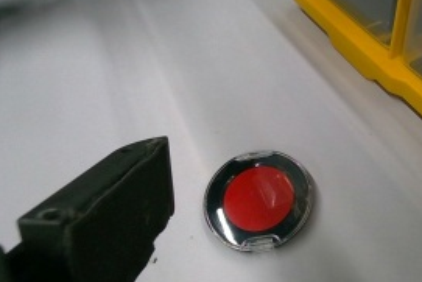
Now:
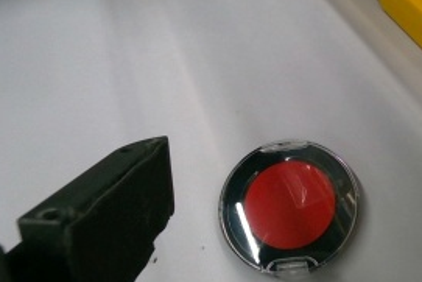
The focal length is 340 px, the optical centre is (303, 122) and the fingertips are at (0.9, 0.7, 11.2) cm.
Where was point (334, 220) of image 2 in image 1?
[292, 208]
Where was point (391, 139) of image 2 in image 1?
[340, 147]
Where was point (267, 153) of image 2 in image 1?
[241, 161]
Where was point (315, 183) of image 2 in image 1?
[278, 182]
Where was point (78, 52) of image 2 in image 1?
[81, 90]
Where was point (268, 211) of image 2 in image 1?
[242, 203]
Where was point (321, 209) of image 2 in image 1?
[283, 201]
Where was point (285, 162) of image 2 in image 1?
[255, 167]
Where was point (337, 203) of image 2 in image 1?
[295, 196]
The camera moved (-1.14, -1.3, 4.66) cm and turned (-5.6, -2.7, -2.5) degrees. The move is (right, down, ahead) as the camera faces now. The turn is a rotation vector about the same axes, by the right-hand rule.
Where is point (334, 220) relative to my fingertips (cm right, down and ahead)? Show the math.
Match in image 1: (292, 208)
Lens distortion: small
Without the rotation = (292, 208) rotated by (5.6, 2.7, 2.5) degrees = (305, 173)
Parallax in y = 173 - 220 = -47 px
Pixels from centre = 173 - 122 = 51 px
Depth = (focal length * move down - pixels from centre * move ahead) / parallax = (340 * (-1.3) - 51 * 4.66) / (-47) = (-442 - 237.66) / (-47) = -679.66 / (-47) = 14.5 cm
Right of the camera = (x - centre x) * depth / focal length = (334 - 303) * 14.5 / 340 = 1.3 cm
Down from the camera = (y - centre y) * depth / focal length = (220 - 122) * 14.5 / 340 = 4.2 cm
From the fingertips = (right, down, depth) - fingertips = (1.3, 4.2, 14.5) - (0.9, 0.7, 11.2) = (0.4, 3.5, 3.3) cm
Between the fingers? no
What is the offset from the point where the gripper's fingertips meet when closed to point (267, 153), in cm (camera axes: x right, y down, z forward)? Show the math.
Match in image 1: (241, 161)
Lens distortion: small
Without the rotation = (241, 161) rotated by (5.6, 2.7, 2.5) degrees = (257, 125)
Parallax in y = 125 - 153 = -28 px
Pixels from centre = 125 - 122 = 3 px
Depth = (focal length * move down - pixels from centre * move ahead) / parallax = (340 * (-1.3) - 3 * 4.66) / (-28) = (-442 - 13.98) / (-28) = -455.98 / (-28) = 16.3 cm
Right of the camera = (x - centre x) * depth / focal length = (267 - 303) * 16.3 / 340 = -1.7 cm
Down from the camera = (y - centre y) * depth / focal length = (153 - 122) * 16.3 / 340 = 1.5 cm
From the fingertips = (right, down, depth) - fingertips = (-1.7, 1.5, 16.3) - (0.9, 0.7, 11.2) = (-2.6, 0.8, 5.1) cm
Between the fingers? no
